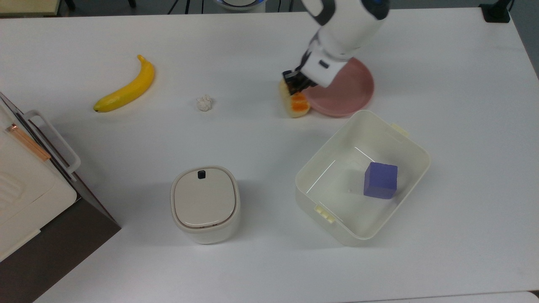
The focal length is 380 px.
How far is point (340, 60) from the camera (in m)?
0.738
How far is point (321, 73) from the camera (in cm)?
73.4
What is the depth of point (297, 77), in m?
0.844
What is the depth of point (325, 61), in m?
0.750
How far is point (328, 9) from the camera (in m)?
0.669
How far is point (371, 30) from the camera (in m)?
0.654
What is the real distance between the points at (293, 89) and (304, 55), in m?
0.126
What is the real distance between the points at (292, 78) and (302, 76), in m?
0.024
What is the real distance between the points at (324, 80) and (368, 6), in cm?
16.1
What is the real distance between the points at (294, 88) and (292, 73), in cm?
6.6
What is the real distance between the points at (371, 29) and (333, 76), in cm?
12.0
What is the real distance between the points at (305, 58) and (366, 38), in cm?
16.3
